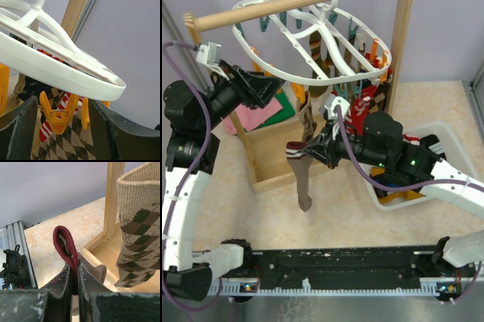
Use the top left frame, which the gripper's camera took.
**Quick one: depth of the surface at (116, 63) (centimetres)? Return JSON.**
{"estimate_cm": 91.3}

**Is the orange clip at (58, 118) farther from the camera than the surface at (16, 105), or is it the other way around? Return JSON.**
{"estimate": "surface at (16, 105)"}

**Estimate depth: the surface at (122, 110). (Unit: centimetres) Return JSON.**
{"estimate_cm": 96.7}

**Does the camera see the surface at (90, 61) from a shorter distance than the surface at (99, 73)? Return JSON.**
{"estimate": false}

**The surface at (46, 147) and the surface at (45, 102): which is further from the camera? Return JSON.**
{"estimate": "surface at (46, 147)"}

